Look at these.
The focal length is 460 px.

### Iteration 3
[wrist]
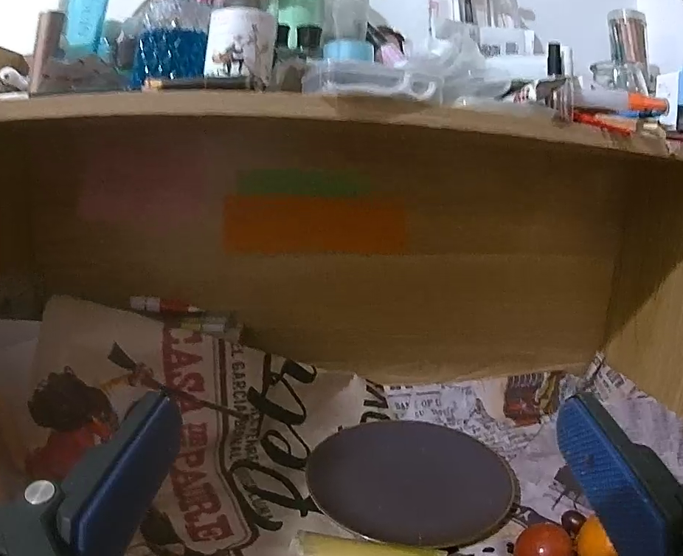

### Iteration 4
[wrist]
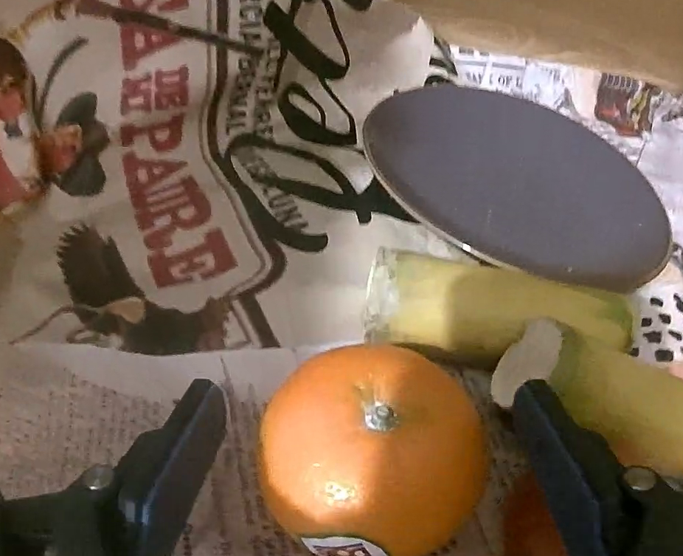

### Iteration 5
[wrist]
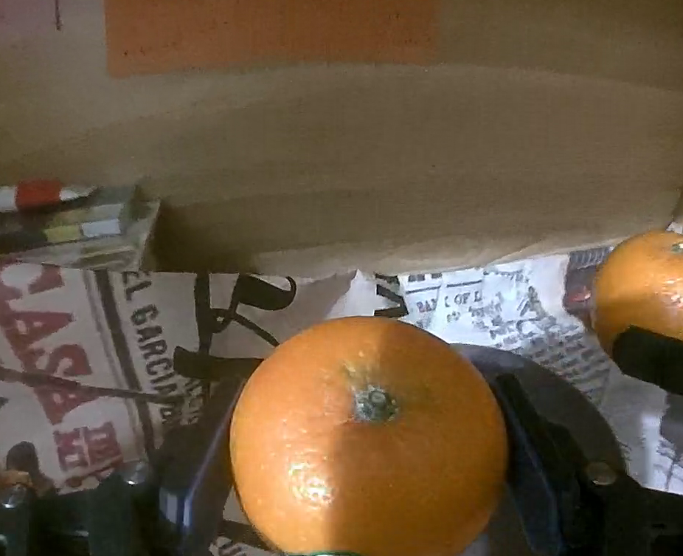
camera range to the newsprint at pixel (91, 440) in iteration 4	128 mm.
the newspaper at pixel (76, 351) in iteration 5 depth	186 mm.
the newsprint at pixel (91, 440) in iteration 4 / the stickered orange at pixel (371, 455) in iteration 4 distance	97 mm.
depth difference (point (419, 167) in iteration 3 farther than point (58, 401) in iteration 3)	157 mm.
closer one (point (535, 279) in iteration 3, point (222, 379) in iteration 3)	Point (222, 379) in iteration 3.
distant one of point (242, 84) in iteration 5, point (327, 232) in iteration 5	Point (327, 232) in iteration 5.
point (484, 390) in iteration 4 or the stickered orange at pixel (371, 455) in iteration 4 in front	The stickered orange at pixel (371, 455) in iteration 4.
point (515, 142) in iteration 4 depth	282 mm.
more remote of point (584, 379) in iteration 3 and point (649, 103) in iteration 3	Point (584, 379) in iteration 3.
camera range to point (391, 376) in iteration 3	563 mm.
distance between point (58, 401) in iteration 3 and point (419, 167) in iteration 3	458 mm.
